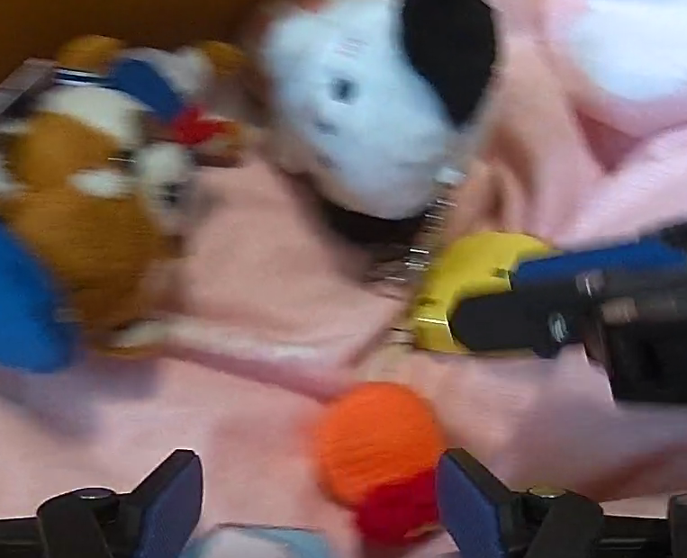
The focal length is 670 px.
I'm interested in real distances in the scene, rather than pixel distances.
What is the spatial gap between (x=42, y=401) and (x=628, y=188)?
0.746 feet

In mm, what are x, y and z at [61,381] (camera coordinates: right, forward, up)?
(-82, 182, -29)

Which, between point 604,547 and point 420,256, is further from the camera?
point 420,256

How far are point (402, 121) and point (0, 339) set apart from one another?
5.01 inches

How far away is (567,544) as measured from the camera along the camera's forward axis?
0.268 feet

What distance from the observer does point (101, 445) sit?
177 mm

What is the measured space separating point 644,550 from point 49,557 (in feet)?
0.268

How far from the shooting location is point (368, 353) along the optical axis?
23.2 cm

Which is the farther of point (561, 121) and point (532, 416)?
point (561, 121)

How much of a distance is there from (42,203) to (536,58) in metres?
0.209

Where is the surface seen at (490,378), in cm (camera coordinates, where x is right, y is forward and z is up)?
(5.2, 23.1, -3.5)

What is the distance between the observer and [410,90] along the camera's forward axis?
0.629 feet

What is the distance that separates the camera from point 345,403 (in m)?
0.206

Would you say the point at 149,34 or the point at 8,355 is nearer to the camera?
the point at 8,355

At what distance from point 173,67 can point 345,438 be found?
131mm

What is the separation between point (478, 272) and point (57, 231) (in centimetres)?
15.1

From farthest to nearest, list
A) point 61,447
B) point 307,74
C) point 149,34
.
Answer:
1. point 149,34
2. point 307,74
3. point 61,447

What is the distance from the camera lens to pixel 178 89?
8.12 inches

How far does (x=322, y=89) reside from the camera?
0.204 meters

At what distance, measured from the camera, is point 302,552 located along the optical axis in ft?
0.592

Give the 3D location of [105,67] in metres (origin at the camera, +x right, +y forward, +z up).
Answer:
(-0.070, 0.185, 0.064)

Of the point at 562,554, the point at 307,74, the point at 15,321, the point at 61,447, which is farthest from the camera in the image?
the point at 307,74

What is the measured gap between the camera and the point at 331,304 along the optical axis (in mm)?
232
